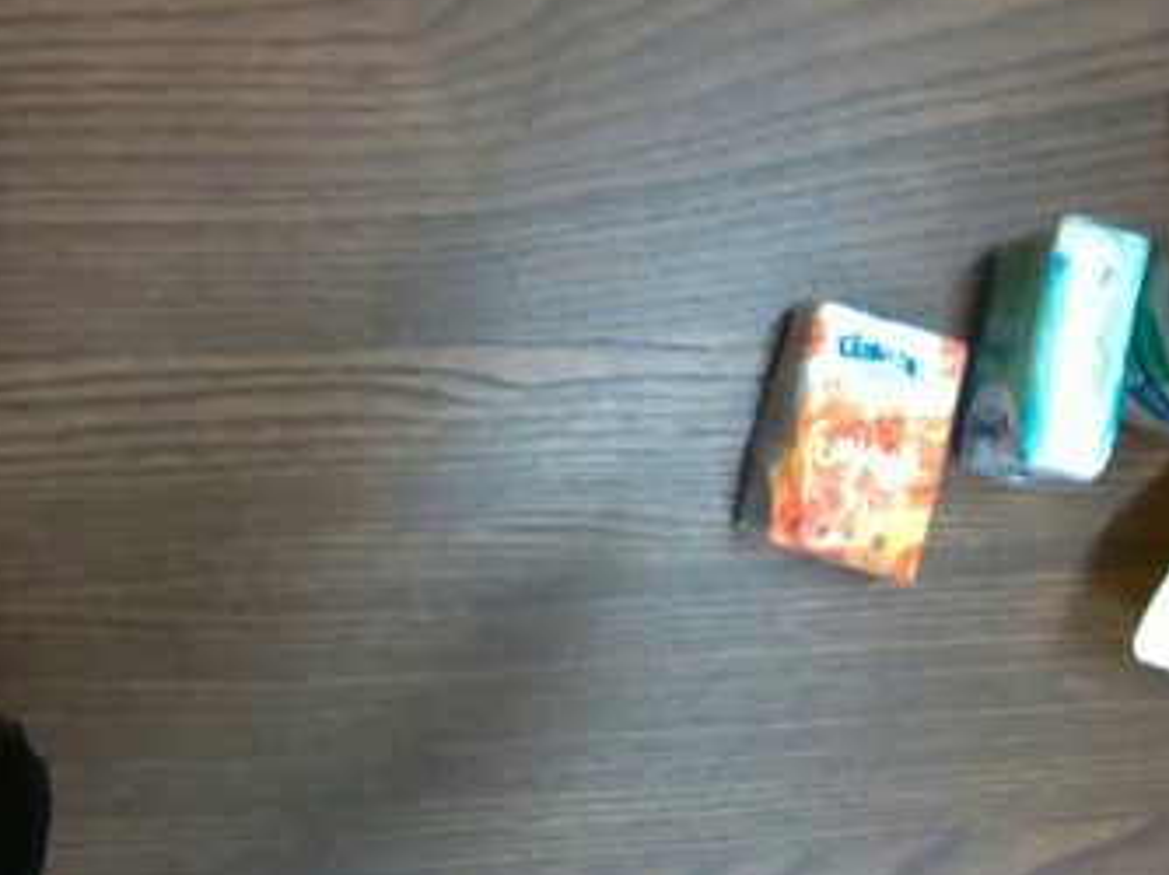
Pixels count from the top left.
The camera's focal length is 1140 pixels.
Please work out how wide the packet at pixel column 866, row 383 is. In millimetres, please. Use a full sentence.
Width-wise, the packet at pixel column 866, row 383 comes in at 55 mm.
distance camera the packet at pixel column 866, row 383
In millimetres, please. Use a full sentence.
The distance between the lens and the packet at pixel column 866, row 383 is 337 mm.
